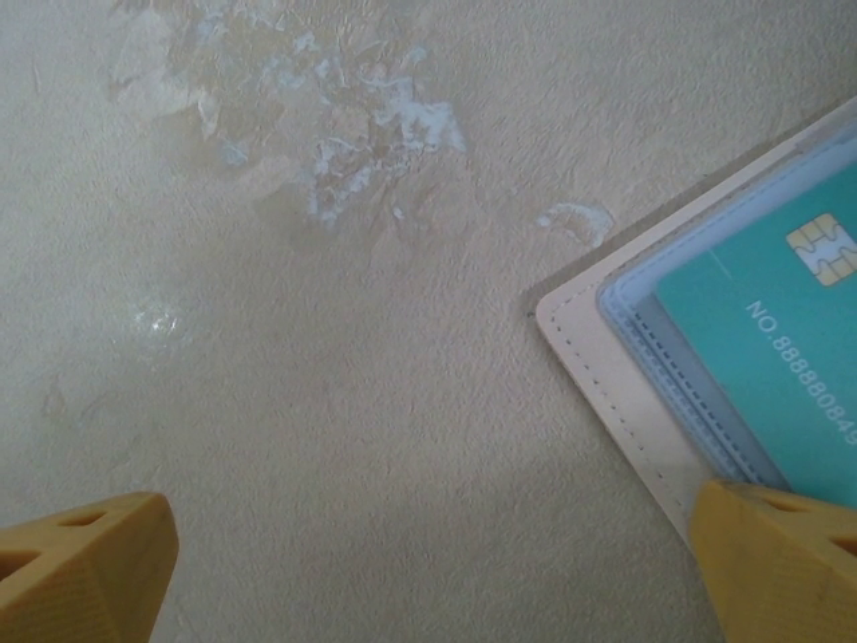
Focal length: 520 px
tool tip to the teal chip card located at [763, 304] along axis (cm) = 1.5
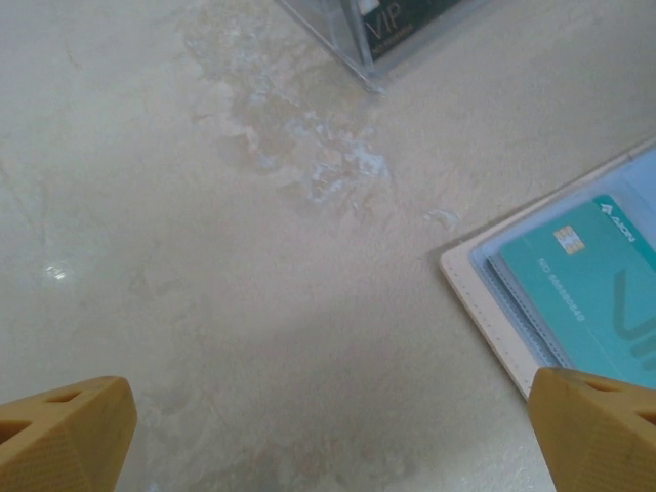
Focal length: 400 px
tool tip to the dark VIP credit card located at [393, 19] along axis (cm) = 15.0
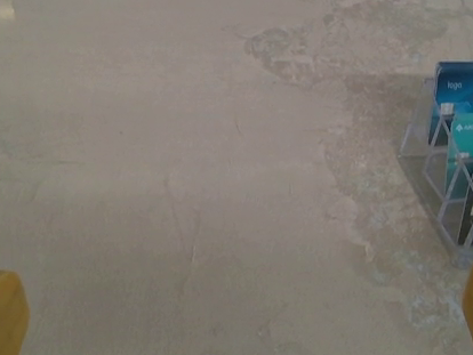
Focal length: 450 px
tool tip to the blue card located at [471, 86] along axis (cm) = 23.1
